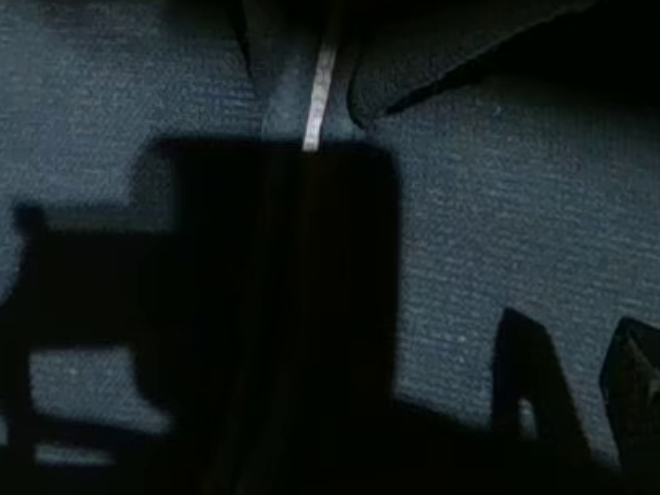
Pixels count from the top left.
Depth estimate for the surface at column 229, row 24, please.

0.165 meters.

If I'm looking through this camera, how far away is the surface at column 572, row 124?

0.172 meters.

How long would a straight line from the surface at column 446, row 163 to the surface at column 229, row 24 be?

0.040 meters.

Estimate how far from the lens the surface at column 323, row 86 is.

0.171 meters.

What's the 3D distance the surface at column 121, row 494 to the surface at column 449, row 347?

0.063 meters.

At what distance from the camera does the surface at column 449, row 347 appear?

0.178 meters.

